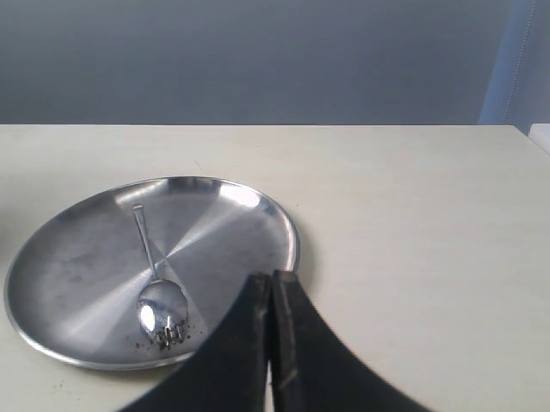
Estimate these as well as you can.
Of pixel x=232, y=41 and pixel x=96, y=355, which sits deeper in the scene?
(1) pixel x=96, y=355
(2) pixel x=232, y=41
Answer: 2
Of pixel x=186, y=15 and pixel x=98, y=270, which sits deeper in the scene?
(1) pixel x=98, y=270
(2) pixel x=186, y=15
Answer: 2
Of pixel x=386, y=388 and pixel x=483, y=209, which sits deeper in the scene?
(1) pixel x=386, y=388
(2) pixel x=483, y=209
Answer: 2
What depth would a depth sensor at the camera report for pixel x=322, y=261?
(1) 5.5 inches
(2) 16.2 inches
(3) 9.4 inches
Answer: 2
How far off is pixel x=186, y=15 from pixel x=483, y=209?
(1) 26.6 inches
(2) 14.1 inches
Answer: 1
